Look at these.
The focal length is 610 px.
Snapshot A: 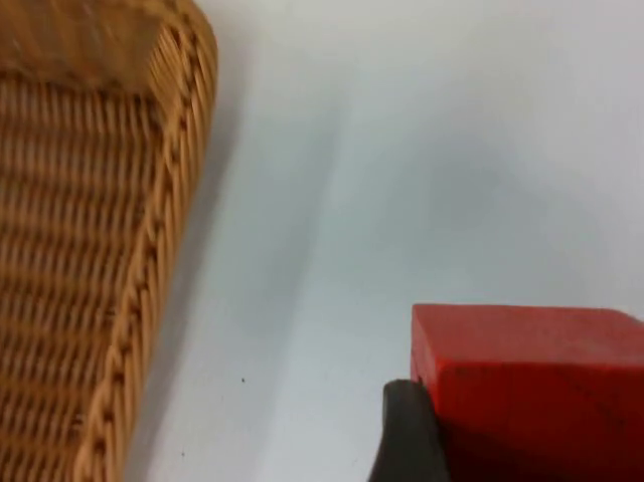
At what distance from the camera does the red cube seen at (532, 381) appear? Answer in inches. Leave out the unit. 4.0
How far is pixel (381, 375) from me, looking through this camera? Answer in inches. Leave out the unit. 11.2
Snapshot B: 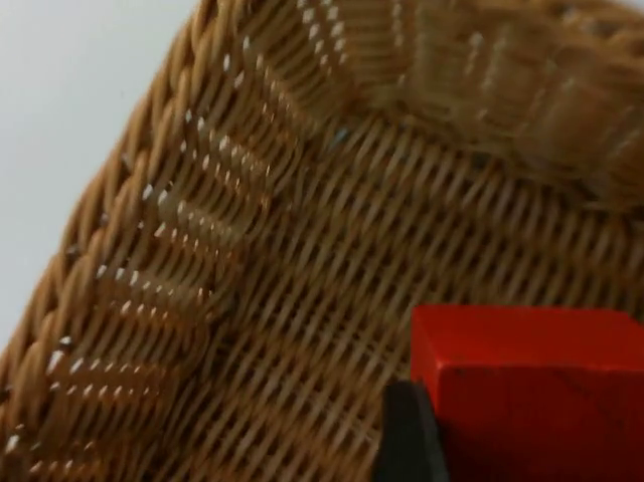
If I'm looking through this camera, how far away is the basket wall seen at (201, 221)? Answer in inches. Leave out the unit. 7.4
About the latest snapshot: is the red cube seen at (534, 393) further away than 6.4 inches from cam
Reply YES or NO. NO
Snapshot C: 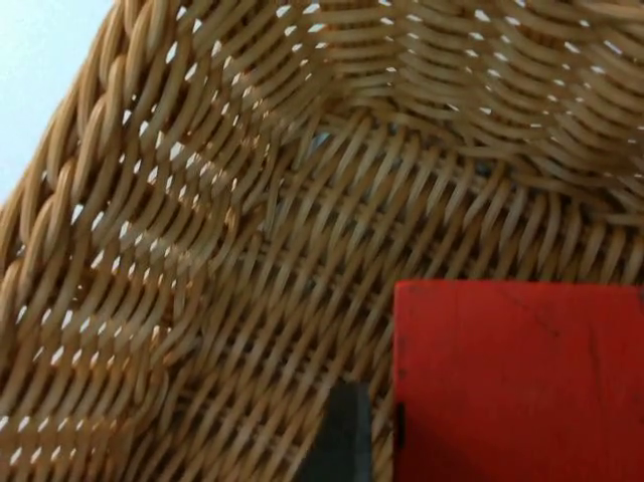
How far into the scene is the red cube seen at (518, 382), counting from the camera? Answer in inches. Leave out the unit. 4.4
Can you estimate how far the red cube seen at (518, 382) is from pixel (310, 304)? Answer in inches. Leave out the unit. 2.9
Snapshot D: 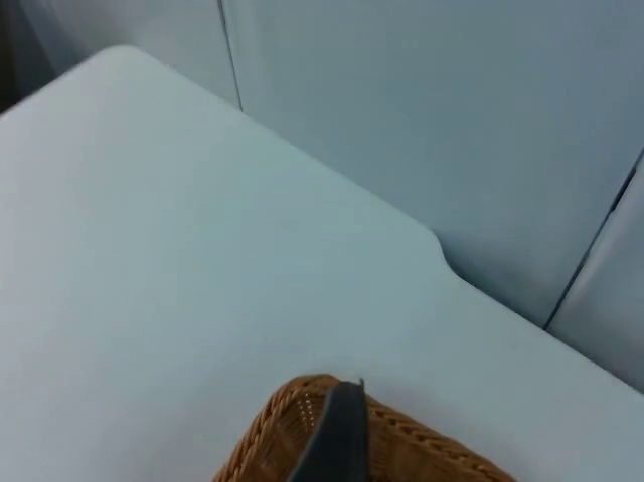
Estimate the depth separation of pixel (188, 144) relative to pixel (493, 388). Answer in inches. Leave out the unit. 6.6
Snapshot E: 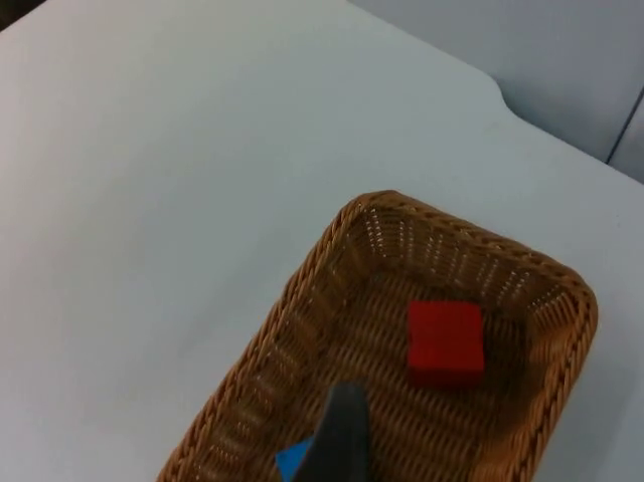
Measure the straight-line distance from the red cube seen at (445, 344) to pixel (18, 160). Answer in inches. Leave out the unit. 17.9
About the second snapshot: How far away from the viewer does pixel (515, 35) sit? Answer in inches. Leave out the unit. 6.2
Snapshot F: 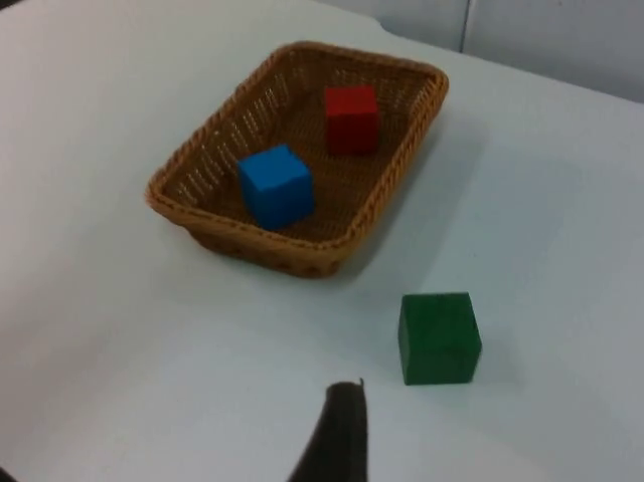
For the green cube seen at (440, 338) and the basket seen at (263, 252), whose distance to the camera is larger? basket
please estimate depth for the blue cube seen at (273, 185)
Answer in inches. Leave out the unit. 20.4
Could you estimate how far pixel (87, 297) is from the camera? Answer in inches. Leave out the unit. 20.5
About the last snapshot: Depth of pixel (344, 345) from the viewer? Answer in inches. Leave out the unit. 18.8
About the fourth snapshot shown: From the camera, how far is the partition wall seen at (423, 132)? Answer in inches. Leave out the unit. 20.2
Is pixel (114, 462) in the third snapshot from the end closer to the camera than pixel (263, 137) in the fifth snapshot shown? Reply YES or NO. YES
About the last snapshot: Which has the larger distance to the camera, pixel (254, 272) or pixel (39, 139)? pixel (39, 139)
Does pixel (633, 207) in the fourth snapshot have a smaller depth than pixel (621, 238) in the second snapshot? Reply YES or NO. NO
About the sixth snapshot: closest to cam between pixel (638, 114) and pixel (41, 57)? pixel (638, 114)
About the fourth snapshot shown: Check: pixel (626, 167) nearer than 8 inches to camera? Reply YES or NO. NO
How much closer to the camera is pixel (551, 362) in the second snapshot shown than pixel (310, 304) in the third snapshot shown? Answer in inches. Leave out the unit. 2.8
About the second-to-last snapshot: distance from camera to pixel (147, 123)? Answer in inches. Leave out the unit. 24.3
